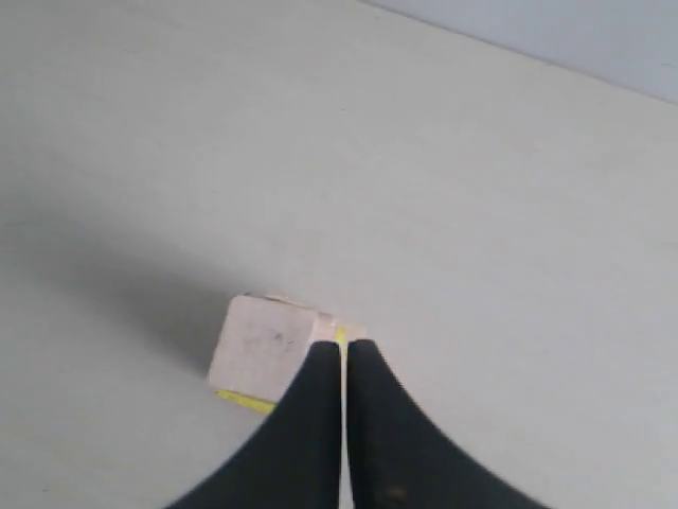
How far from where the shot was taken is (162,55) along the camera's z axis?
0.547 m

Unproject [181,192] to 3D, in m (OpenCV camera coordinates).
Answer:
(-0.149, -0.040, 0.499)

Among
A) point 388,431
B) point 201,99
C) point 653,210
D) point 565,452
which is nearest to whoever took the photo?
point 388,431

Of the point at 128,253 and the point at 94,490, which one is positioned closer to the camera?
the point at 94,490

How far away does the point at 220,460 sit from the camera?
429 mm

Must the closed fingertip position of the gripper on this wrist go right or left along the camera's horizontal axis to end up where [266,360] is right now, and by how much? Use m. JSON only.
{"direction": "left", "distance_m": 0.038}

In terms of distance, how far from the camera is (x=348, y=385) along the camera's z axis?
10.3cm

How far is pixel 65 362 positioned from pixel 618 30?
1.867 feet

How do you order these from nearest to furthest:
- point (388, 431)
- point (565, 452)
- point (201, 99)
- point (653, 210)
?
point (388, 431) < point (565, 452) < point (653, 210) < point (201, 99)

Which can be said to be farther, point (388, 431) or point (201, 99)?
point (201, 99)

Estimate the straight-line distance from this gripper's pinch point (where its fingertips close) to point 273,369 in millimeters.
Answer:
150

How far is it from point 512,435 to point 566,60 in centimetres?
36.2

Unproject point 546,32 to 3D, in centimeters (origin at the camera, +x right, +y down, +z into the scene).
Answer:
(20.0, -19.4, 50.7)

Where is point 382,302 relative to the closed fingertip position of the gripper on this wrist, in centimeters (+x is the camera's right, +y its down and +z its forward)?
(3.8, 2.6, 34.1)

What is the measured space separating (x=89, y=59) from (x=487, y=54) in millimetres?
410

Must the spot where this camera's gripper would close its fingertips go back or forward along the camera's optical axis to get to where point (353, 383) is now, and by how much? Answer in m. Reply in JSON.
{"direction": "back", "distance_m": 0.023}

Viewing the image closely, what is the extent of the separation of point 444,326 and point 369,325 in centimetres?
6.5

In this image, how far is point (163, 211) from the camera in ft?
1.620

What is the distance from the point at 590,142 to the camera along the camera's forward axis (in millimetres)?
498

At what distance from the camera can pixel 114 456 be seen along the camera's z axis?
1.422 feet

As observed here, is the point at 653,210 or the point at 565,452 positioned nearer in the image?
the point at 565,452

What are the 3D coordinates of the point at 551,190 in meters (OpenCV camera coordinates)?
(0.198, -0.041, 0.486)

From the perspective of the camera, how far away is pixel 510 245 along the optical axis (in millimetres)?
472

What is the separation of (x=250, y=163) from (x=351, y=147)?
0.324 ft

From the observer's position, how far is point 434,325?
45.4 cm

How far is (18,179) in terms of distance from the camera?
51.0 cm

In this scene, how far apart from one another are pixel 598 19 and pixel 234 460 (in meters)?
0.518
